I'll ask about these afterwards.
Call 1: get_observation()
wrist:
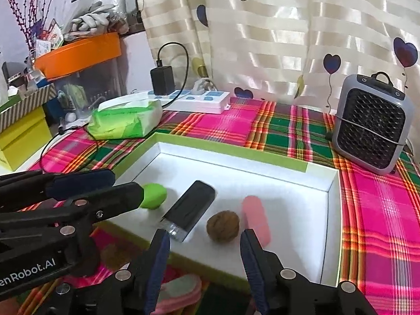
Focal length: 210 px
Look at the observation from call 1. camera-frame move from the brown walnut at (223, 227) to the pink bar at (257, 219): 30mm to the right, 5mm up and 0mm forward
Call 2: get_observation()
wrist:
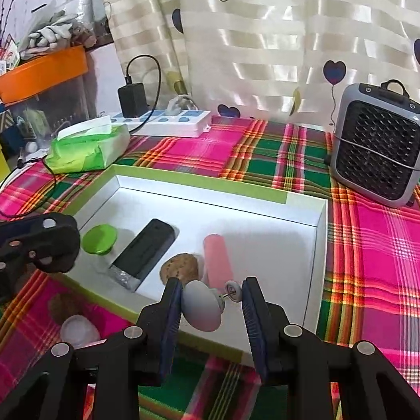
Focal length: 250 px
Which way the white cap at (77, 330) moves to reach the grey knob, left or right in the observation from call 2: right.
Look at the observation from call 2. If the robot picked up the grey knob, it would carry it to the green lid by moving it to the left in the frame.
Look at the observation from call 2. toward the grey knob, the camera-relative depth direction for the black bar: closer
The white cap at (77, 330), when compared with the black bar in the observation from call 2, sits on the left.
